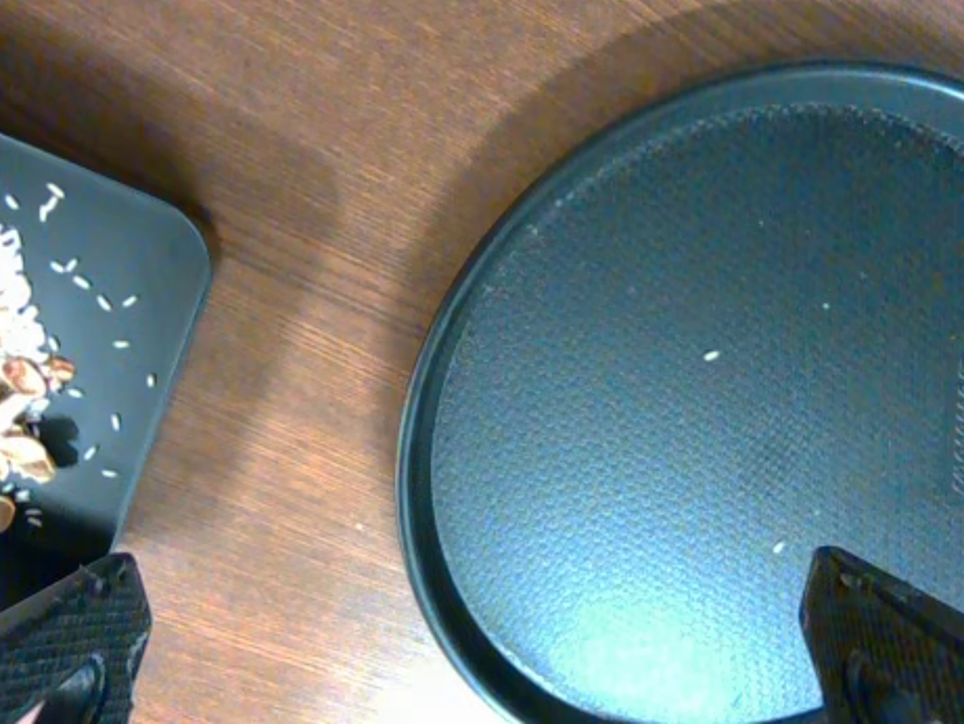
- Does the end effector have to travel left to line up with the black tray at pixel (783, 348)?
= Nope.
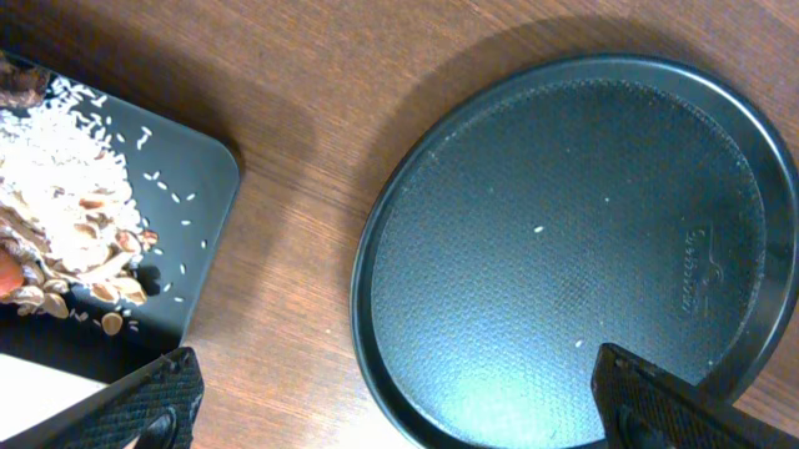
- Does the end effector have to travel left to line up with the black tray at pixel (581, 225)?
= Nope.
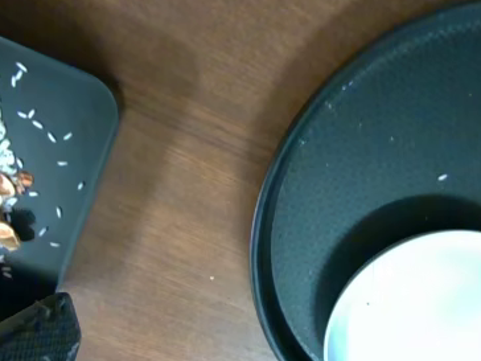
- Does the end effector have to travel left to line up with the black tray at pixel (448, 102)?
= Nope.
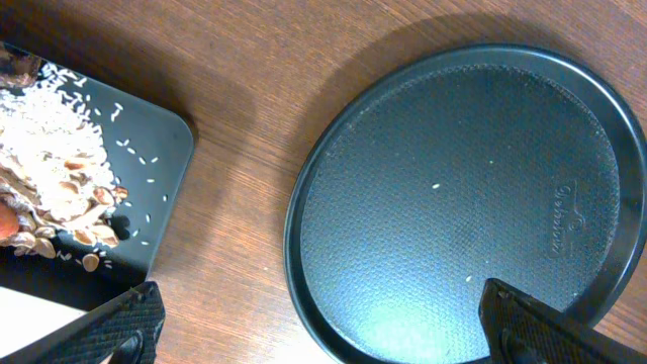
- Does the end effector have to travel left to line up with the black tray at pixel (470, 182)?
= Nope.
